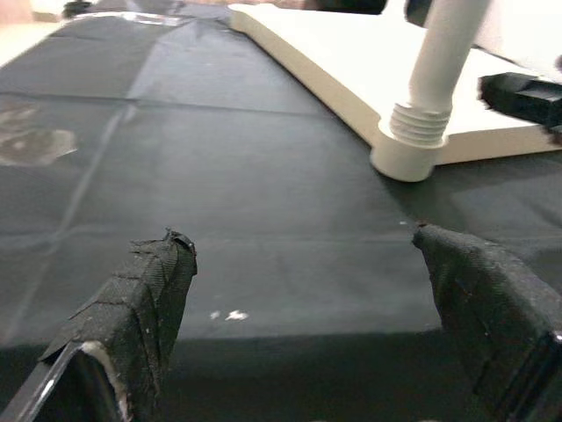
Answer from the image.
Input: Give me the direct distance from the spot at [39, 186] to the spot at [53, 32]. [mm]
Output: 385
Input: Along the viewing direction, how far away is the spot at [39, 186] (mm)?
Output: 235
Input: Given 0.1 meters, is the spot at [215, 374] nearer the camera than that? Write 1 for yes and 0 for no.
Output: 0
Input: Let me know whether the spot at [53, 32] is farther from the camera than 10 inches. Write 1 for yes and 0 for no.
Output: 1
